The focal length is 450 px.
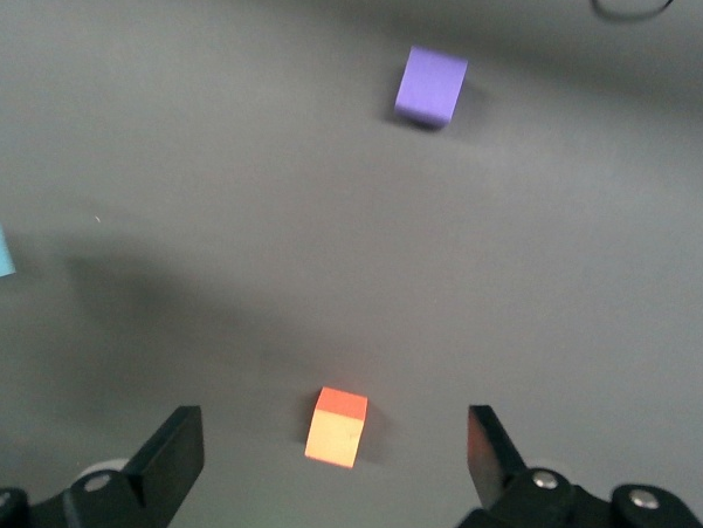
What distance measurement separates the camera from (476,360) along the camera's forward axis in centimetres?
56.7

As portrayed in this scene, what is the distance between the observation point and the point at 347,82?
0.53 metres

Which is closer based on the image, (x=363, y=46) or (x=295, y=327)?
(x=363, y=46)

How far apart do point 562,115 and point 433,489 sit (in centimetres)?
49.7

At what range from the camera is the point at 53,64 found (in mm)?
562

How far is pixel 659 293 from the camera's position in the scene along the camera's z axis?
1.756ft

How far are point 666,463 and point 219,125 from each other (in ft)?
2.30

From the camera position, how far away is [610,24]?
19.61 inches

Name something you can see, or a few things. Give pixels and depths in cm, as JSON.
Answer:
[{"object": "orange block", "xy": [338, 426], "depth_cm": 53.3}, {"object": "purple block", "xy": [432, 84], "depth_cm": 46.6}]

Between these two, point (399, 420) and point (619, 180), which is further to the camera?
point (399, 420)

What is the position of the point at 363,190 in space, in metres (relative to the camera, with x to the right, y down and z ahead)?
(0.014, -0.090, 0.550)

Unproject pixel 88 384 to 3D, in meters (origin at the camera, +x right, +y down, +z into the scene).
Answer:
(-0.361, 0.165, 0.621)

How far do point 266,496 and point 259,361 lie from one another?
0.640 ft

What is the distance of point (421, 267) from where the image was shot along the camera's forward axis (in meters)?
0.56

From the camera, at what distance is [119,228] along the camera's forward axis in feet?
1.92

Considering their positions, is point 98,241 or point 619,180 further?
point 98,241

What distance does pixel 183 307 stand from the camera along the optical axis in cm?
59.2
